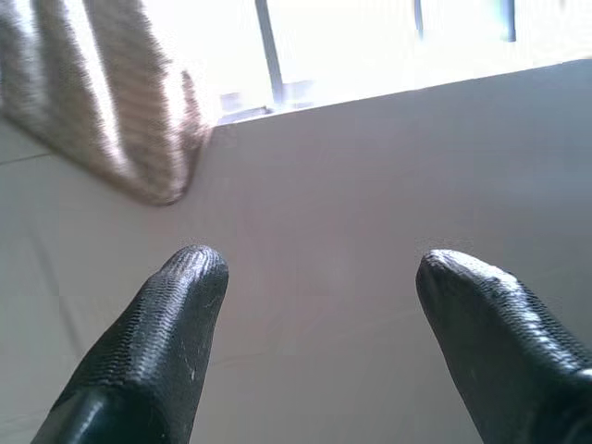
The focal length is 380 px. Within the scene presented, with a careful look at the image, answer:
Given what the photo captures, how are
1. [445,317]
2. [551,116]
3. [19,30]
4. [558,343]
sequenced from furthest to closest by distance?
1. [551,116]
2. [19,30]
3. [445,317]
4. [558,343]

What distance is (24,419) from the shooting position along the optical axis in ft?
1.193

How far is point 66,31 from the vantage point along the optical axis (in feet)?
0.977

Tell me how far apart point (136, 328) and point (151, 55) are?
317 millimetres

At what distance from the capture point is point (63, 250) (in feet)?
1.095

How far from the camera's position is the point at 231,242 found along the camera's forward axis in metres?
0.353

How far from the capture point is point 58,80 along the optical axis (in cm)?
29.5

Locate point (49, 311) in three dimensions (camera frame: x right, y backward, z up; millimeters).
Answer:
(-232, -345, -82)

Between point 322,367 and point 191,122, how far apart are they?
0.277 m

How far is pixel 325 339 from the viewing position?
1.286ft

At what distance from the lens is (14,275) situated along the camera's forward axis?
0.333 m

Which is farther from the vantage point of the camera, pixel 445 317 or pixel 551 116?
pixel 551 116

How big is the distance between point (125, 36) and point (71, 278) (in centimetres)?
21.9

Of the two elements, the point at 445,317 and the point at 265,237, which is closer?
the point at 445,317

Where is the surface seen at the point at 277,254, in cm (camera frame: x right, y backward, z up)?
(-2.2, -36.3, -3.1)

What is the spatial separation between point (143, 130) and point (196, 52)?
8.8 centimetres

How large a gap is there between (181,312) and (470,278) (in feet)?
0.197

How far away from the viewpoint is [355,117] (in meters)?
0.345

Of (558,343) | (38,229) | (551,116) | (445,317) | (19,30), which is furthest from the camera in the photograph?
(551,116)

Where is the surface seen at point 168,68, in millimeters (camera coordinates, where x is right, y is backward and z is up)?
(-112, -319, 131)

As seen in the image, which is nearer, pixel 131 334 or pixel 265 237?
pixel 131 334

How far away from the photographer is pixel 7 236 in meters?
0.325

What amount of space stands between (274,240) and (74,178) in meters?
0.182
